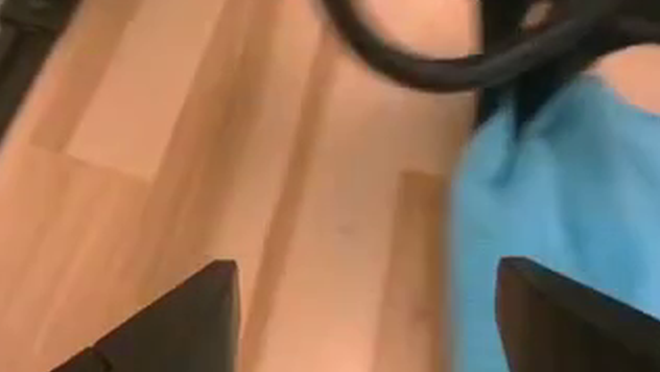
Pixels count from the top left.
### Can you tell how far the point at 638,293 is from the camera? Give it in inches.
Its depth is about 10.0 in.

### Tell me the distance from the camera to the point at 320,95. Give it in inches.
Estimated at 10.5 in.

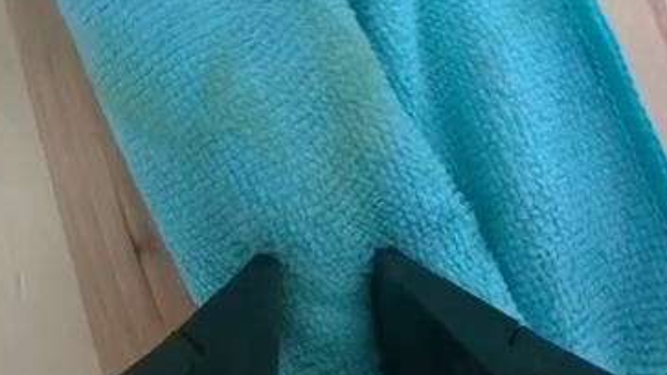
### Can you tell how far the point at 258,96 is from the camera? Give it in inches.
Its depth is about 4.0 in.

### Tell me the distance from the camera to the point at 474,206. Give it in inches.
Estimated at 4.3 in.

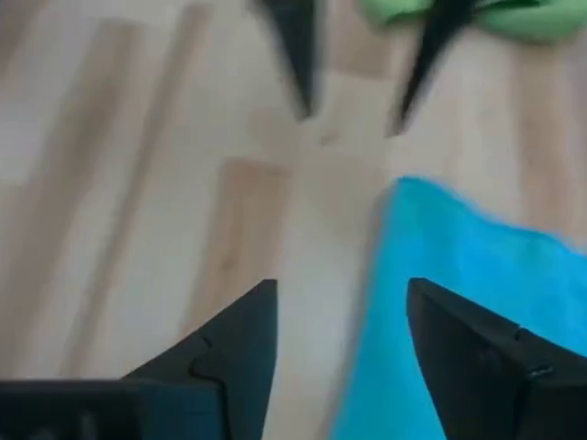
### Can you tell how far the point at 263,36 is from the camera? Give it in inches.
Its depth is about 9.9 in.

### Tell me the distance from the camera to the point at 168,73. Give it in inches.
Estimated at 9.1 in.

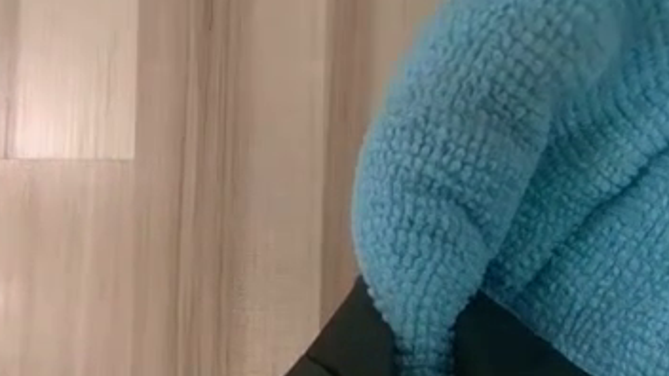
### Can you tell how far the point at 358,310 is from the camera? Give it in inches.
Its depth is about 3.5 in.

### Tell me the distance from the camera to the point at 210,50. Give it in inches.
Estimated at 4.6 in.

